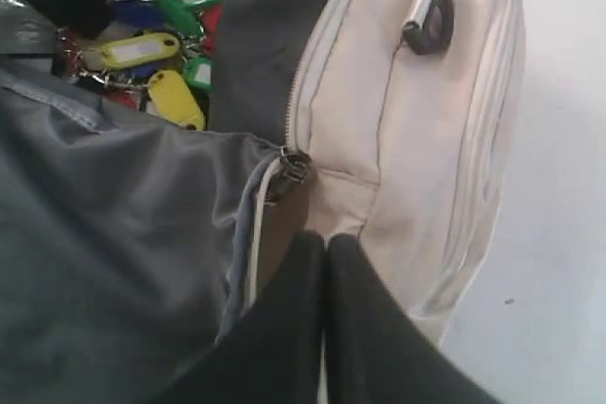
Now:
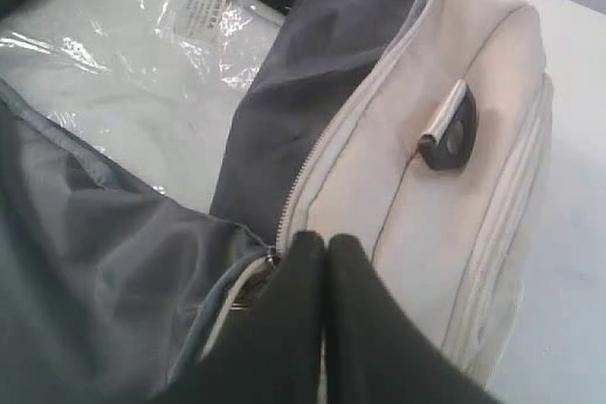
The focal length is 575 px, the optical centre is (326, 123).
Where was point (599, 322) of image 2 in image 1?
out of view
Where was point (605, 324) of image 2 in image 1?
out of view
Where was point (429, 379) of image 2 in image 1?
on the gripper
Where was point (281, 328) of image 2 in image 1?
on the gripper
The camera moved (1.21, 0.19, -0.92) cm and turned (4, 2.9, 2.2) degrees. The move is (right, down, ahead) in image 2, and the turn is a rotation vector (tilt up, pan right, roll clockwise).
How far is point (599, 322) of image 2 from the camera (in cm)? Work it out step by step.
In image 1: out of view, so can't triangulate
Depth by eye ≈ 41.9 cm
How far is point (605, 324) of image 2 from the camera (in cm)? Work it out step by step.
In image 1: out of view, so can't triangulate
Depth by eye ≈ 41.8 cm
